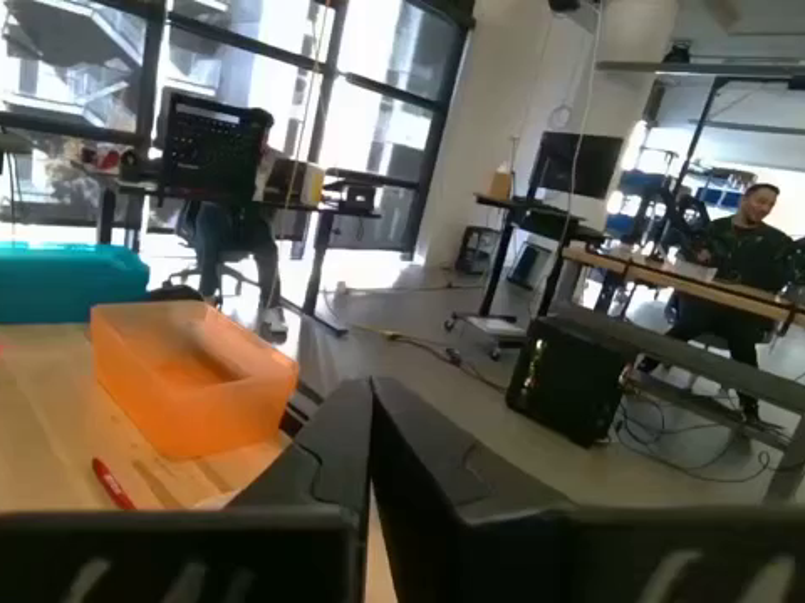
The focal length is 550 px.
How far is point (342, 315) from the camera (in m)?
3.783
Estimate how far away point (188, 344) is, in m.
0.598
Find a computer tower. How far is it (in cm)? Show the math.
Pixel: (564, 392)
Opposite edges: (546, 427), (589, 338)
Apparent size = √((589 - 546)² + (427 - 338)²) = 99 px
Real size ≈ 50.3 cm
Distance from the camera = focal length · real size / apparent size = 550 · 50.3 / 99 = 279.4 cm
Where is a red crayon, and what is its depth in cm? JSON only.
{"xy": [104, 476], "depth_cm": 38.3}
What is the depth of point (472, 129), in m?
5.006
